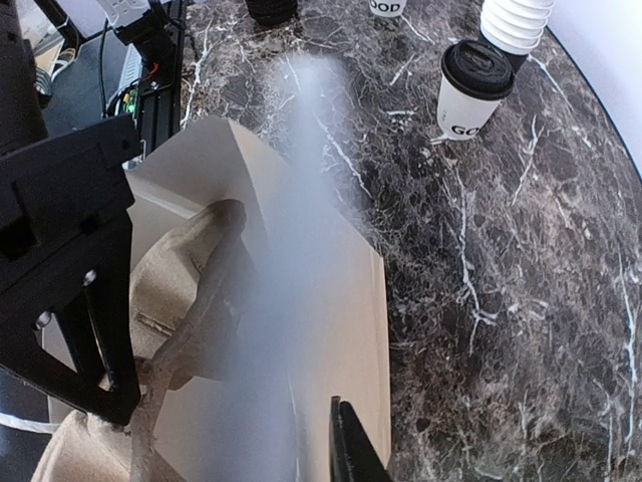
Input: What's the along-axis gap between the gripper tips and the takeout coffee at (x=471, y=86)?
A. 0.145 m B. 0.296 m
Output: B. 0.296 m
Input: What lateral offset separates the takeout coffee at (x=471, y=86) from the gripper's fingertips?
A. right 0.171 m B. left 0.171 m
Output: A. right 0.171 m
